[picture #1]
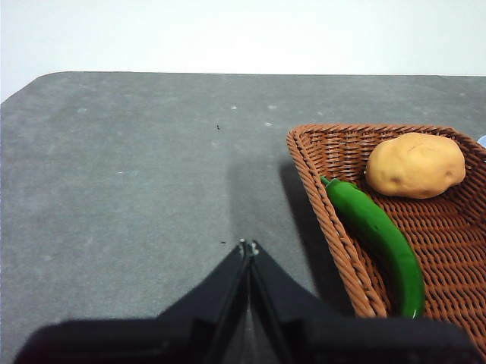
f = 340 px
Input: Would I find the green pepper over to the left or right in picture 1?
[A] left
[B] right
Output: [B]
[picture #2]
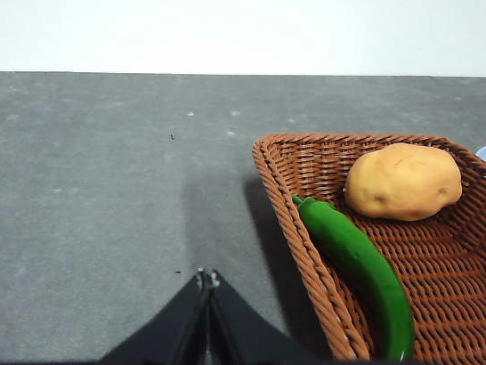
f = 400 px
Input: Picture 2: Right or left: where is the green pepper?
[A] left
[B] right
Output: [B]
